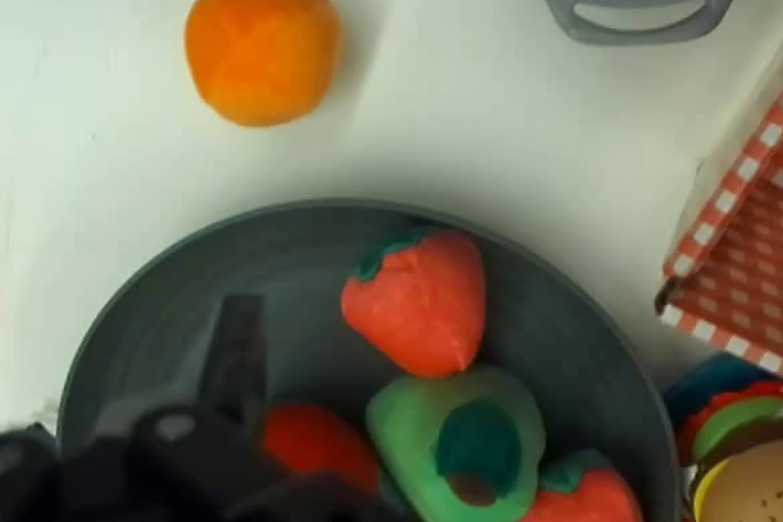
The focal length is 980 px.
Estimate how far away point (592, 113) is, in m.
0.37
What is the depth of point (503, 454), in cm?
32.9
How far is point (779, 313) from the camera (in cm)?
30.2
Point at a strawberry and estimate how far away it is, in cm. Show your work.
Position in the image: (430, 308)
Edges: (397, 250), (450, 373)
Size in the image = √((450 - 397)² + (373 - 250)²) = 134 px
Real size ≈ 4.8 cm
Depth = focal length · real size / size in the image = 980 · 4.8 / 134 = 35.1 cm
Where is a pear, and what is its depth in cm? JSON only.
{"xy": [459, 434], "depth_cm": 33.4}
